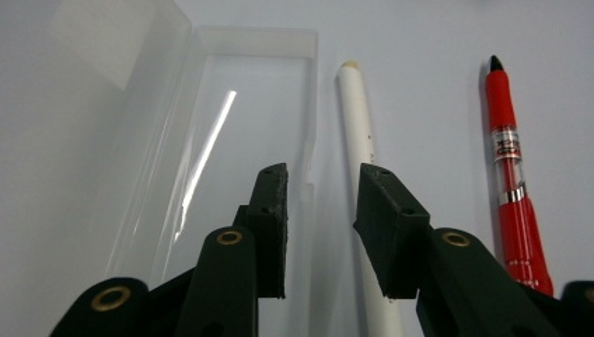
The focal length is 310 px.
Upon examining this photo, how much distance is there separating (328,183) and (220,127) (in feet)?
0.22

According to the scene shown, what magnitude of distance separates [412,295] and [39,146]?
0.13 metres

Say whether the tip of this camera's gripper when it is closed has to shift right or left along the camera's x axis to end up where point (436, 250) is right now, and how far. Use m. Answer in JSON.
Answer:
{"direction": "right", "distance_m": 0.021}

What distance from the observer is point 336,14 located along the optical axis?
20.8cm

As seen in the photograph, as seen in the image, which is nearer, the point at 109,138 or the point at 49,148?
the point at 49,148

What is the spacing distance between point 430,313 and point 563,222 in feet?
0.40

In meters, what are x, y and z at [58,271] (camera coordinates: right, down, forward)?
(-0.103, 0.044, 0.130)

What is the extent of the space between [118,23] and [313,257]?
135 millimetres

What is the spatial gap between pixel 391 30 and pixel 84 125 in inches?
7.23

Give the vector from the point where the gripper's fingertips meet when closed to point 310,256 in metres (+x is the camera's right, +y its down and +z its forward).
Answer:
(-0.004, 0.032, 0.023)

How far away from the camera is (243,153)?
160 millimetres

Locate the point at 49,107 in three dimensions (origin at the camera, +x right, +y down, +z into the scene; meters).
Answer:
(-0.087, -0.022, 0.106)

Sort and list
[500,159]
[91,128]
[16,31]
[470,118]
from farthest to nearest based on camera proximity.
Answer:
[470,118]
[500,159]
[91,128]
[16,31]

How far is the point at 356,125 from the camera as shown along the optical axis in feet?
0.52

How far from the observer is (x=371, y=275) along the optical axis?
13.0 cm

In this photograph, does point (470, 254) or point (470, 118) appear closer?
point (470, 254)

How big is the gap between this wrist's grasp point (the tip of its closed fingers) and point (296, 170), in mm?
44

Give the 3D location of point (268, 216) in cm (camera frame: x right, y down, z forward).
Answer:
(-0.7, 1.2, 7.3)

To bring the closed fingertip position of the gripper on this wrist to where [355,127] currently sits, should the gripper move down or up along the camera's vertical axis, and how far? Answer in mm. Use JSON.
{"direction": "up", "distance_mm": 29}

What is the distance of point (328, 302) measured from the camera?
0.13 metres

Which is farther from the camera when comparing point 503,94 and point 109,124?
point 503,94

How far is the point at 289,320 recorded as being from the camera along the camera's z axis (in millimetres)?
125

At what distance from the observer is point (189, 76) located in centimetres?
18.3

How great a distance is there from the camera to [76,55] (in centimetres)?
11.5

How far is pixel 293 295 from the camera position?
0.13m

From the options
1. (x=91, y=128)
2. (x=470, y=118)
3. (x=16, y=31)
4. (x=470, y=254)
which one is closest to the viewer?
(x=470, y=254)

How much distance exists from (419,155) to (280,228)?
0.11 meters
